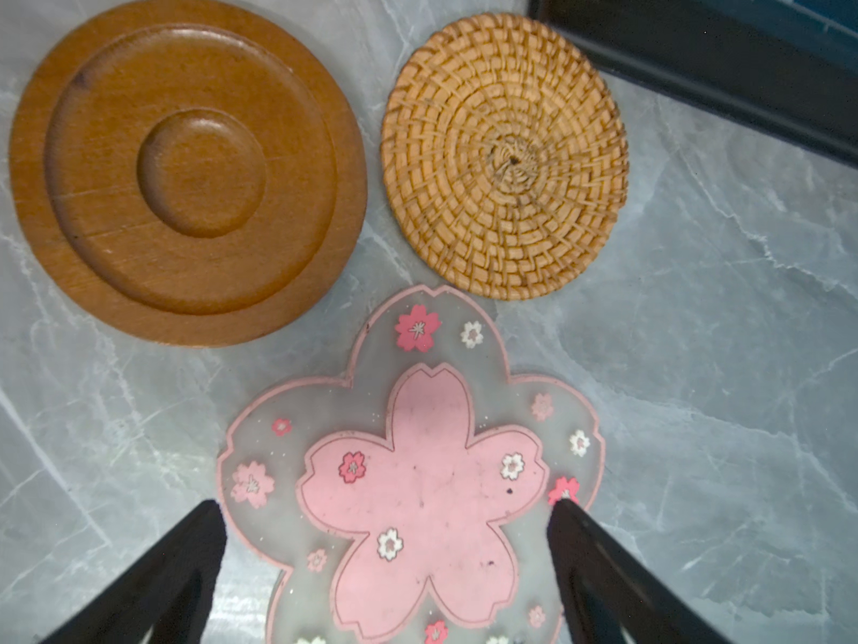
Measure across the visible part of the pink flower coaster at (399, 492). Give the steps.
True size ~ 15.8 cm
Opposite edges: (218, 465), (601, 465)
Apparent size = 601 - 218 = 383 px
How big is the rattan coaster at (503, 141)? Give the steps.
True size ~ 10.6 cm
Opposite edges: (440, 31), (566, 282)
Apparent size = sqrt((566 - 440)**2 + (282 - 31)**2) = 281 px
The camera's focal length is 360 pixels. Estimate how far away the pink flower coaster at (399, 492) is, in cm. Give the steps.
Distance from the camera = focal length * true size / apparent size = 360 * 15.8 / 383 = 14.9 cm
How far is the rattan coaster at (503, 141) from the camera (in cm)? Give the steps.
Distance from the camera = focal length * true size / apparent size = 360 * 10.6 / 281 = 13.6 cm
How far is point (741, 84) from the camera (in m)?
0.161
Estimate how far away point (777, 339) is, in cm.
17.9
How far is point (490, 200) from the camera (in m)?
0.146
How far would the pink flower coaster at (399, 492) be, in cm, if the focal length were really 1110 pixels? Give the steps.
Distance from the camera = focal length * true size / apparent size = 1110 * 15.8 / 383 = 45.8 cm
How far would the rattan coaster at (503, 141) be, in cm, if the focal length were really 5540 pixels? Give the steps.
Distance from the camera = focal length * true size / apparent size = 5540 * 10.6 / 281 = 209.0 cm
